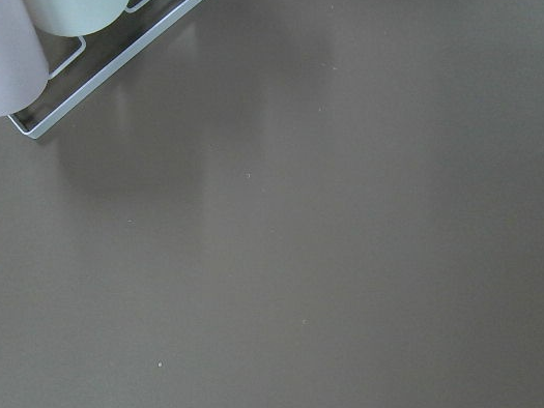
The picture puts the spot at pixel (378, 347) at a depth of 39 cm.
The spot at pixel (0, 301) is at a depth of 39 cm.
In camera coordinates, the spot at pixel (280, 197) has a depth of 39 cm.
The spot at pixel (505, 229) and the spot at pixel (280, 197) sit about 18 cm from each other.
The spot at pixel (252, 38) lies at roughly 41 cm from the camera.
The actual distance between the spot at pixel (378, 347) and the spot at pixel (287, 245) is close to 11 cm.
